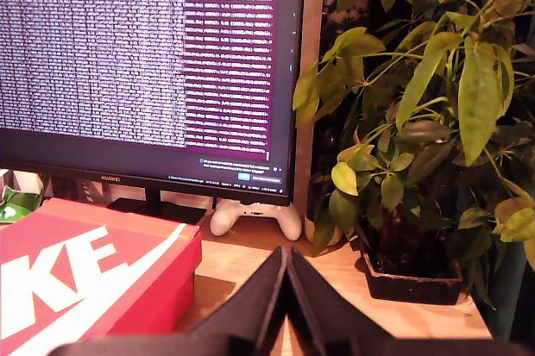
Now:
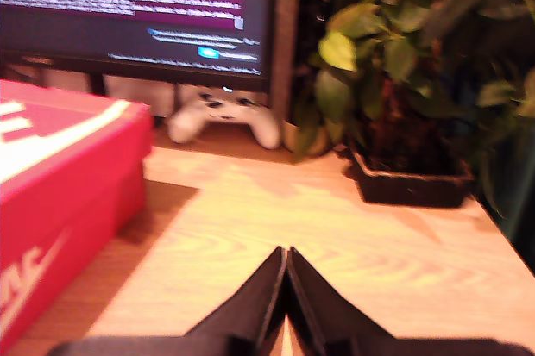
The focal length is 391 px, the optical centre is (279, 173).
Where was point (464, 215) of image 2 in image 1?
[457, 311]
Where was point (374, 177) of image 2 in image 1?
[377, 277]
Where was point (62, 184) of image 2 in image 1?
[143, 305]
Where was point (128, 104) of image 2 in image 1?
[185, 226]
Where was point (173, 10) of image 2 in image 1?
[218, 146]
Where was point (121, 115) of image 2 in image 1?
[181, 236]
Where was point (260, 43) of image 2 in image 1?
[282, 170]
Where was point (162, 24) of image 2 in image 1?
[209, 155]
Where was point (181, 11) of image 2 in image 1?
[223, 147]
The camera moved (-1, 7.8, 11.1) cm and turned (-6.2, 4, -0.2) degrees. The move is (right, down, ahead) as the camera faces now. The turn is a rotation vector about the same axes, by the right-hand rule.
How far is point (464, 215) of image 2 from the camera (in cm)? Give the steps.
Same point in image 1: (457, 311)
Lens distortion: small
With the camera's turn undone = (457, 311) rotated by (6.2, -4, 0.2) degrees = (420, 262)
Shift in y = 262 − 215 = 47 px
Pixels from centre = 262 − 173 = 89 px
Depth = (focal length × move down − pixels from centre × move ahead) / shift = (391 × 7.8 − 89 × 11.1) / 47 = (3049.8 − 987.9) / 47 = 2061.9 / 47 = 43.9 cm
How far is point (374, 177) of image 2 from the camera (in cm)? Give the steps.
Same point in image 1: (377, 277)
Lens distortion: small
With the camera's turn undone = (377, 277) rotated by (6.2, -4, 0.2) degrees = (346, 232)
Shift in y = 232 − 177 = 55 px
Pixels from centre = 232 − 173 = 59 px
Depth = (focal length × move down − pixels from centre × move ahead) / shift = (391 × 7.8 − 59 × 11.1) / 55 = (3049.8 − 654.9) / 55 = 2394.9 / 55 = 43.5 cm
